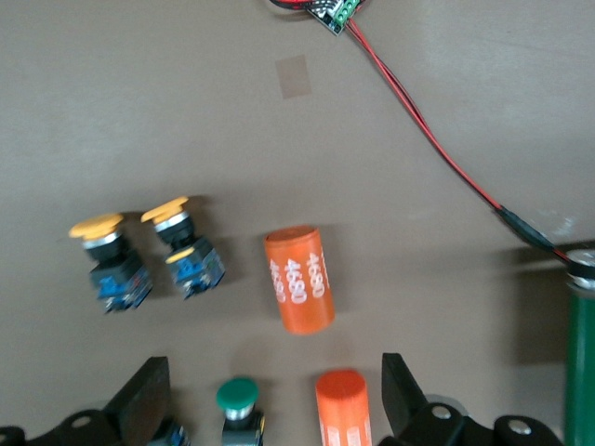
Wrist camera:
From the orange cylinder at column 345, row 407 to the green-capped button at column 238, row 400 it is 4 in.
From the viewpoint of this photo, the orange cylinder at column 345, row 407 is 12 in away.
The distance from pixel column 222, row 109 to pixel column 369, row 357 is 10 in.
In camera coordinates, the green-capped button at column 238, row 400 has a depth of 13 in.
